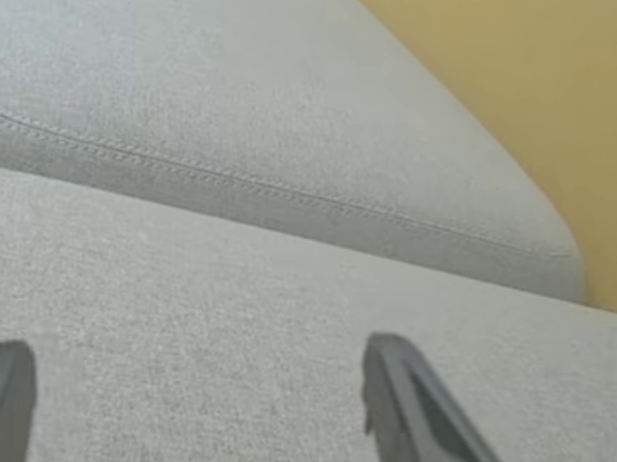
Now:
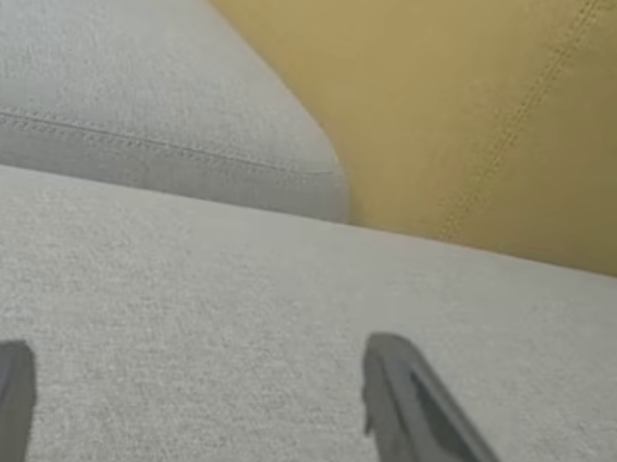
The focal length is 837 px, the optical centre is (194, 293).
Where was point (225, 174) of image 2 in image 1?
[468, 252]
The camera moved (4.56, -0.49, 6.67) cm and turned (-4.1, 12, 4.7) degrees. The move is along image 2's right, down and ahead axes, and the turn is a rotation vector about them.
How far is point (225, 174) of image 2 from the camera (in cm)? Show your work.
In image 1: (468, 252)
Lens distortion: small
Without the rotation = (468, 252) rotated by (4.1, -12, -4.7) degrees = (279, 180)
Parallax in x = 279 - 225 = 54 px
Pixels from centre = 279 - 194 = 85 px
Depth = (focal length × move right - pixels from centre × move ahead) / parallax = (837 × 4.56 - 85 × 6.67) / 54 = (3816.72 - 566.95) / 54 = 3249.77 / 54 = 60.2 cm
